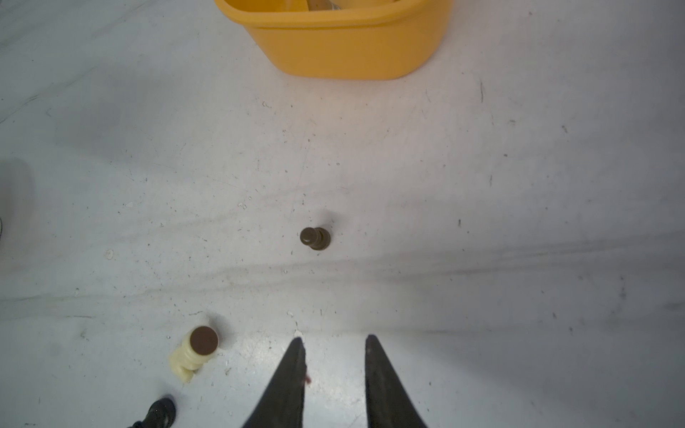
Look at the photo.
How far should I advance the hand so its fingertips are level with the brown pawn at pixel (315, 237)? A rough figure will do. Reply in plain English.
Estimated 7 cm.
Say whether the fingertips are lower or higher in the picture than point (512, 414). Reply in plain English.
The fingertips are higher in the picture.
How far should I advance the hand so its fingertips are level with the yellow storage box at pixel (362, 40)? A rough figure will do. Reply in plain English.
Estimated 10 cm.
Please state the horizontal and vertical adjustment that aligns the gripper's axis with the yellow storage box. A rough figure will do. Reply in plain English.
I'd say 2 cm to the right and 11 cm up.
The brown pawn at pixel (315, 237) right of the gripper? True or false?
false
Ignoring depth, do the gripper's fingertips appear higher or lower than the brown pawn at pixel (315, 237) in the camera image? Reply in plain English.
The gripper's fingertips are lower in the camera image.
